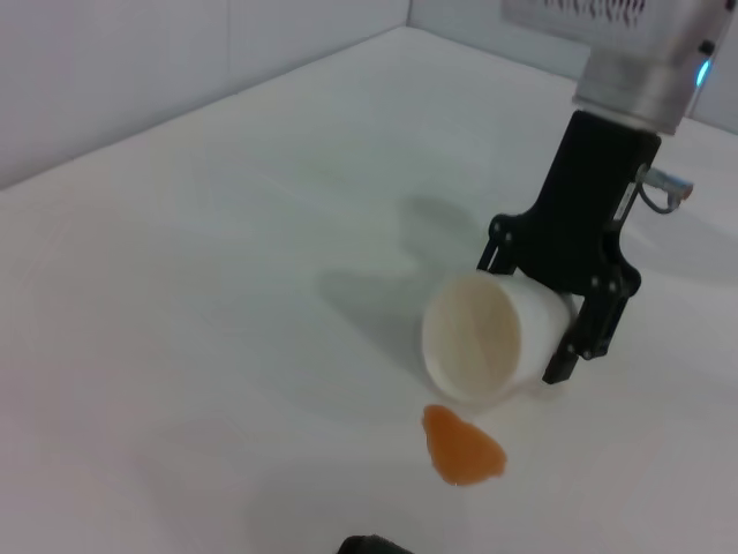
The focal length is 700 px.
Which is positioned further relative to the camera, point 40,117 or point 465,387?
point 40,117

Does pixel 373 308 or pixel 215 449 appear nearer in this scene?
pixel 215 449

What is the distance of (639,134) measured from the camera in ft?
1.134

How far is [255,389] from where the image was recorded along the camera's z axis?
0.385 m

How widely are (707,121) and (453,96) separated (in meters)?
0.314

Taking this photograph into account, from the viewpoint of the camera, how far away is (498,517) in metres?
0.346

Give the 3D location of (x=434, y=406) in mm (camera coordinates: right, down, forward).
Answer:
(41, 72, 398)

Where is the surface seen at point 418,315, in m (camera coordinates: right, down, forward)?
(0.037, 0.023, 0.463)

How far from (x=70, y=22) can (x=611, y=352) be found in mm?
439

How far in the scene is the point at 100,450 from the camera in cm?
33.7

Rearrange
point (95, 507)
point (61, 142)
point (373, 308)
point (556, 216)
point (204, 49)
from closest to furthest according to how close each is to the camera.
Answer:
point (95, 507), point (556, 216), point (373, 308), point (61, 142), point (204, 49)

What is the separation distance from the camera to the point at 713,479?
39.2 cm

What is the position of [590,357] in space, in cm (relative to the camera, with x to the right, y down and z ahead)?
(12.8, 4.3, 39.5)

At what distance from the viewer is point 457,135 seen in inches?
27.83

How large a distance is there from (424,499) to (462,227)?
26.9 centimetres

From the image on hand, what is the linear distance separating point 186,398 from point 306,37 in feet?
1.698

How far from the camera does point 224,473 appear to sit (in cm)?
33.8

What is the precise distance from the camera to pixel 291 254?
1.619 ft

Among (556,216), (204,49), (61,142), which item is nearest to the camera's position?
(556,216)

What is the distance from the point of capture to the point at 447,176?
0.633 metres

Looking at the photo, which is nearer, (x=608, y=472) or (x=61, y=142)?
(x=608, y=472)

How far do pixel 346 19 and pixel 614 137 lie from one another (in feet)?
1.800

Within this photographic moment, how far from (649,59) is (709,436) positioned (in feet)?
0.746
